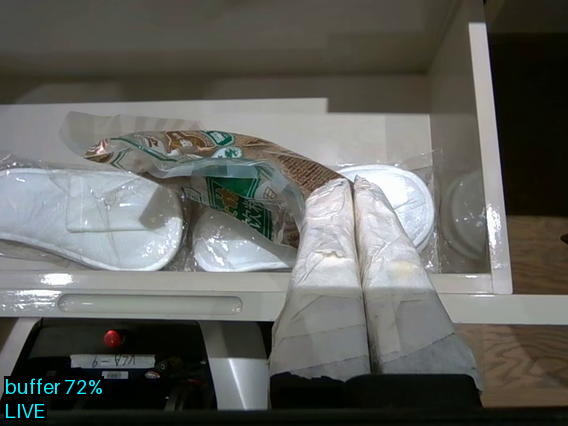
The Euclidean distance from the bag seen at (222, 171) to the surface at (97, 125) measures 0.31 m.
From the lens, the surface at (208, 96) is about 0.50 m away.
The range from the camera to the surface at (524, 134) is 0.83 m.
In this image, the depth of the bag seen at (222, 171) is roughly 0.28 m.
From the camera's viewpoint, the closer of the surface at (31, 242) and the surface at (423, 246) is the surface at (423, 246).
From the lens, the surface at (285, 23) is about 0.40 m away.
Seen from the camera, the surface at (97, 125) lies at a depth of 0.51 m.
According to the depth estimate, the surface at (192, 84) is 0.51 m from the camera.
